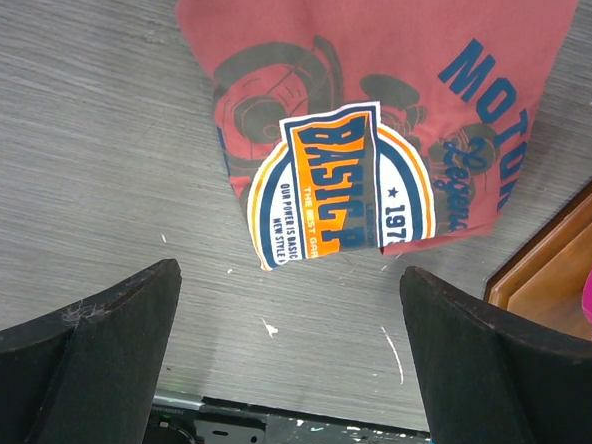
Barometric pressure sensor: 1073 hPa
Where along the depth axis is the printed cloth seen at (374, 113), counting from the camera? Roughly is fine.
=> around 23 centimeters
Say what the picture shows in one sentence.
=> The picture shows a robot gripper's dark fingers over a grey wood-grain surface with a red printed cloth lying on it.
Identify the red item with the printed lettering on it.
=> It is a piece of red printed fabric, possibly a folded garment.
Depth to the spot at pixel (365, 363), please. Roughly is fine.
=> around 36 centimeters
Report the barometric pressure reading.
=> The barometric pressure reading is 1073 hPa.
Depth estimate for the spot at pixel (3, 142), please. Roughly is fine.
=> around 26 centimeters
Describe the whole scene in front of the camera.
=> A red piece of fabric with orange, white and blue printing lies on a greyish wood-grain surface. Two dark gripper fingers reach in from the lower left and lower right. Part of a brown wooden-looking object with something pink in it shows at the right edge.
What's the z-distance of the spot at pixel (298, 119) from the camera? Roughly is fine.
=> around 23 centimeters
